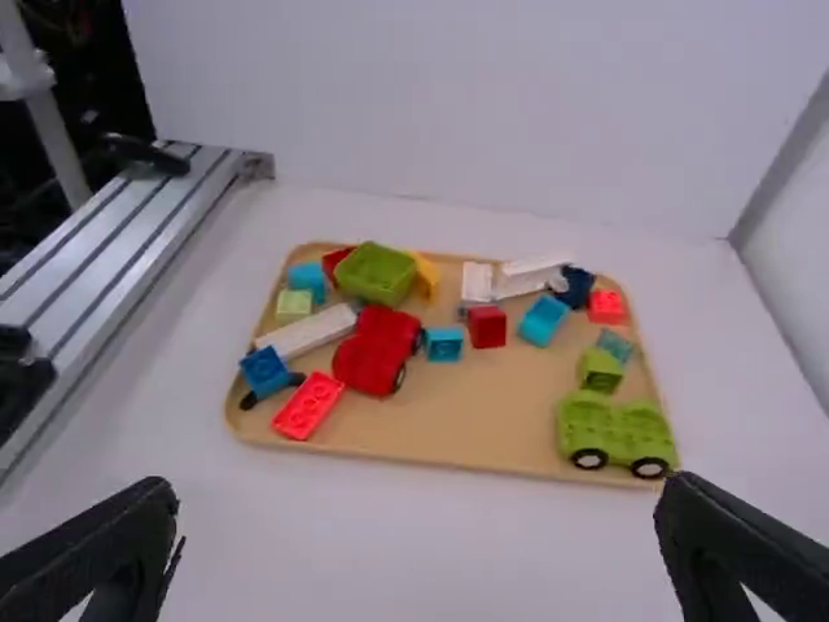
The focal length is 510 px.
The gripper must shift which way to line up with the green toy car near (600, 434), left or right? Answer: Right
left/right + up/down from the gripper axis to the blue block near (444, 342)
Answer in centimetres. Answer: Right: 2.4 cm, down: 15.4 cm
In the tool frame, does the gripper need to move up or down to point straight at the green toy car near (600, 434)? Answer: Down
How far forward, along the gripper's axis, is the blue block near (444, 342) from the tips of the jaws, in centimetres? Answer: 34.3 cm
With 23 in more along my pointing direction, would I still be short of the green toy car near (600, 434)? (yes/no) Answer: No
